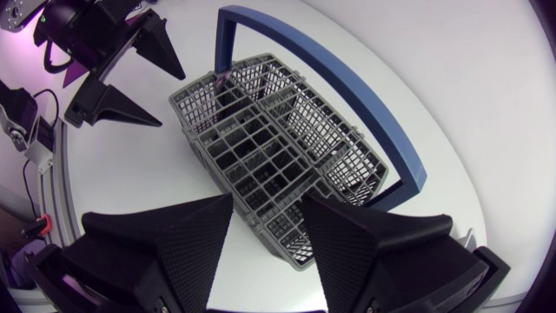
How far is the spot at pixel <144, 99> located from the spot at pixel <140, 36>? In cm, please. Roughly 19 centimetres in a straight line.
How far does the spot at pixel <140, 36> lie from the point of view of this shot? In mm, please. Somewhere near 165 millimetres.
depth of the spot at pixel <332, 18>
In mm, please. 612 millimetres from the camera.
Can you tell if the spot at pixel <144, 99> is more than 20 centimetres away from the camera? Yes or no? Yes.
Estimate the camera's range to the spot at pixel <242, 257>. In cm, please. Somewhere near 24 centimetres.
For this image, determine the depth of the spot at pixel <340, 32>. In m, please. 0.56 metres or so.
